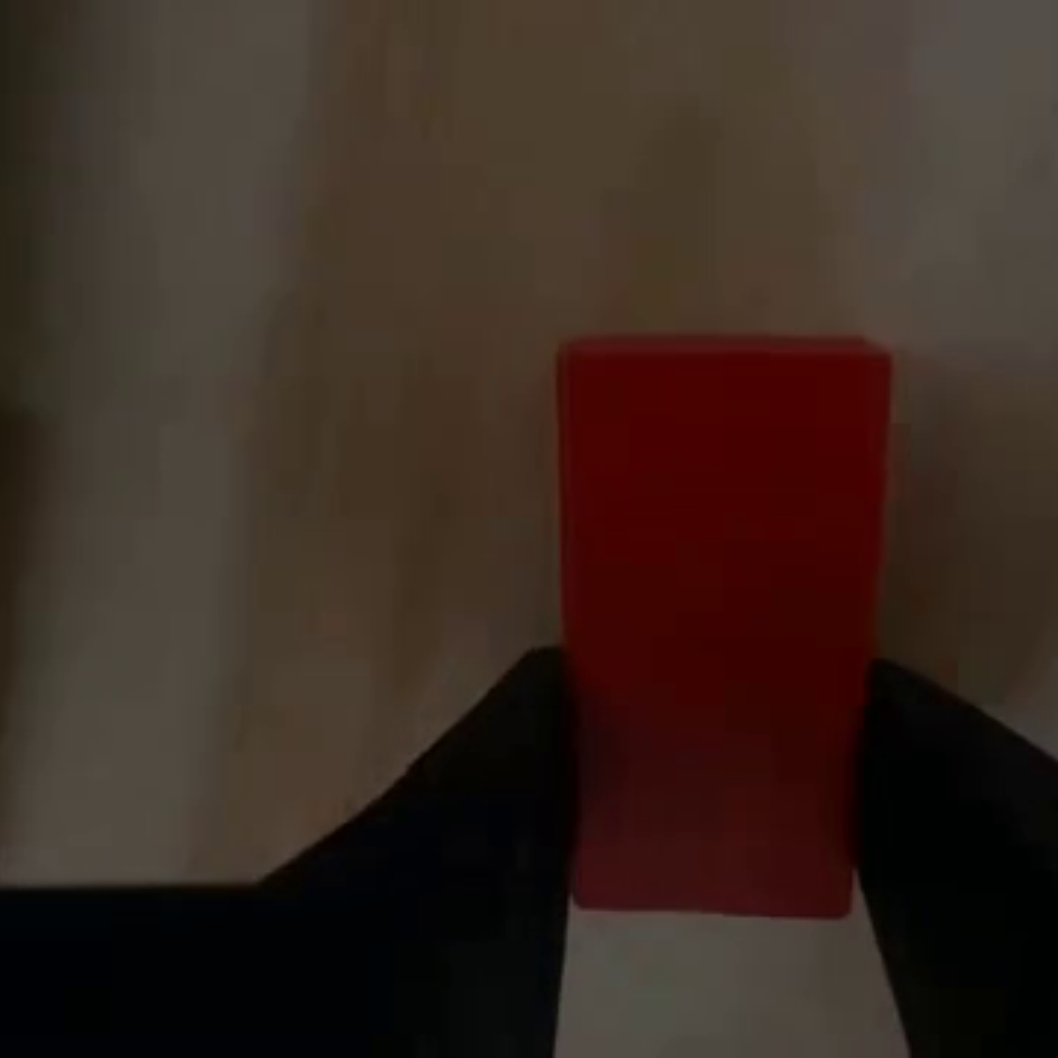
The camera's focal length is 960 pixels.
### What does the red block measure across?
2.8 centimeters

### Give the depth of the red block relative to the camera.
8.2 centimeters

